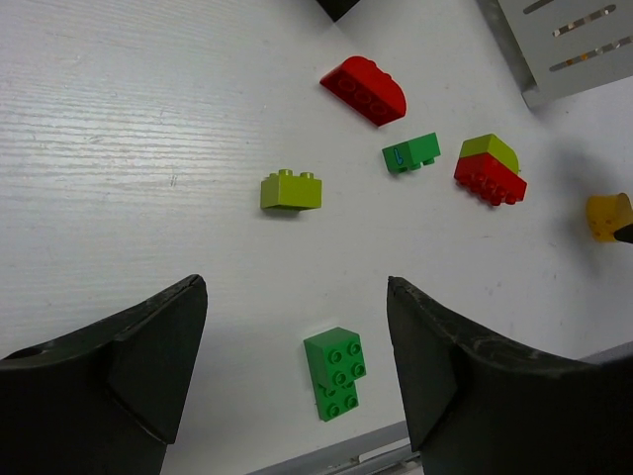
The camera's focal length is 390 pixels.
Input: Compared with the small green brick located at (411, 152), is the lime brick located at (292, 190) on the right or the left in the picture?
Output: Left
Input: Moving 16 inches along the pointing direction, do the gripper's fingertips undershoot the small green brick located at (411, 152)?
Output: No
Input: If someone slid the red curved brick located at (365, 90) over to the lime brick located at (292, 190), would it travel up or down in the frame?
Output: Down
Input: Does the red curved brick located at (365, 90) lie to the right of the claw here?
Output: Yes
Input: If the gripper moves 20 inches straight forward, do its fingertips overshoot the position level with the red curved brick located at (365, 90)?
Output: Yes
